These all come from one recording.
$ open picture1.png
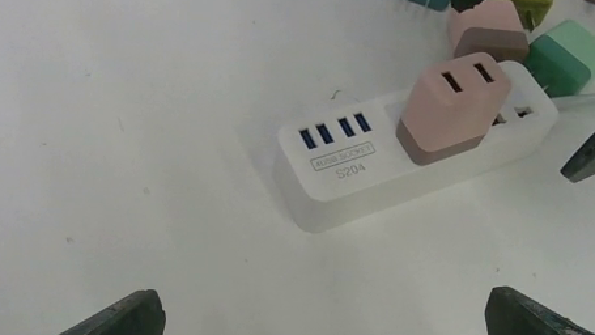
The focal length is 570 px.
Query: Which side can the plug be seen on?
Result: right
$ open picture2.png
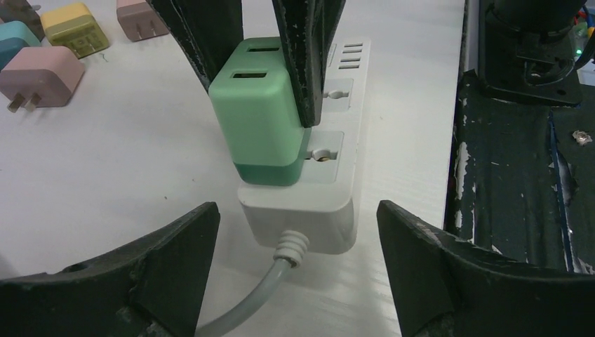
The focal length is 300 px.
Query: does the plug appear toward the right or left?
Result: left
